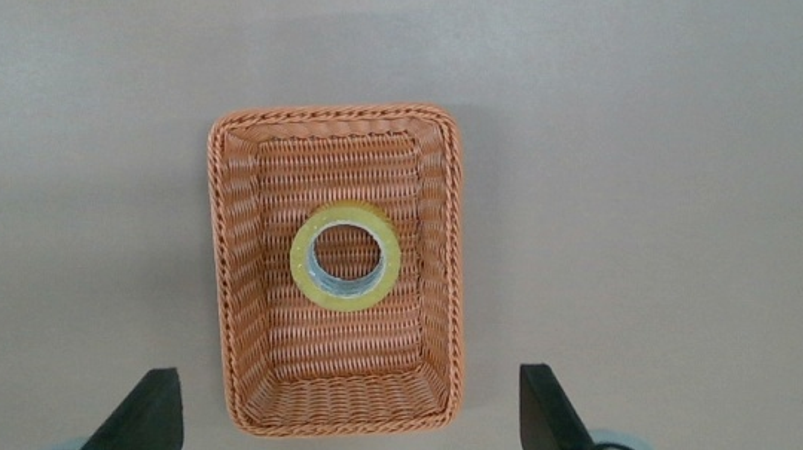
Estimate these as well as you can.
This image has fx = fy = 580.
What's the camera depth reading for the tape seen at (336, 294)? A rough figure will do. Answer: 593 millimeters
is the tape seen at (336, 294) left of the jaws
Reply YES or NO. Answer: YES
